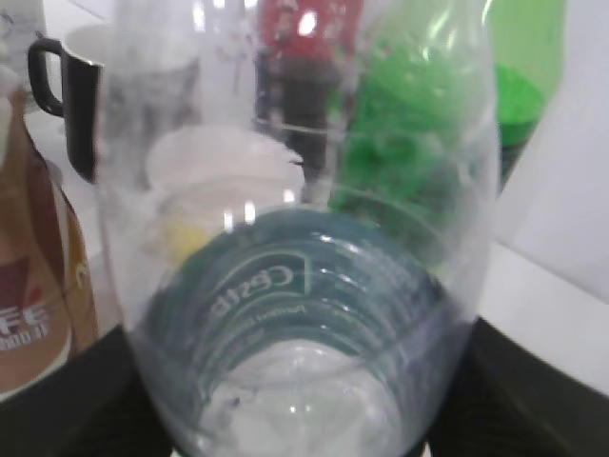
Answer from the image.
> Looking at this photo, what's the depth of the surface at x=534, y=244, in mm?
329 mm.
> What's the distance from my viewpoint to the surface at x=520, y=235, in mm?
Maybe 333 mm.
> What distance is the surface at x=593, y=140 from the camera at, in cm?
Around 28.2 cm.
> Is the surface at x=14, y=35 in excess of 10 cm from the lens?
Yes.
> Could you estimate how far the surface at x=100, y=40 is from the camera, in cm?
The surface at x=100, y=40 sits about 30.2 cm away.
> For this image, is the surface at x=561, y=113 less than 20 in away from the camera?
Yes.
